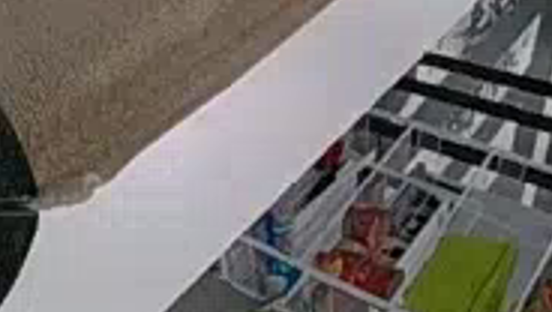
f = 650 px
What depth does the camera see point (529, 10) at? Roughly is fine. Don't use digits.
four hundred forty-three centimetres

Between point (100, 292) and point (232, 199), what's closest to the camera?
point (100, 292)

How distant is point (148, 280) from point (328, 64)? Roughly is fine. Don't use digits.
twenty-seven centimetres

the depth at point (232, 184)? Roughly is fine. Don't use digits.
fifty-five centimetres

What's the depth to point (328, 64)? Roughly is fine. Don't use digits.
sixty-two centimetres

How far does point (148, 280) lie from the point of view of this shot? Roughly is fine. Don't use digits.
forty-nine centimetres

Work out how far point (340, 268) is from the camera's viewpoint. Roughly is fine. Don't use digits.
one hundred eighty-four centimetres

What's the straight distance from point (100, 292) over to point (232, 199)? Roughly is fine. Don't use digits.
fifteen centimetres

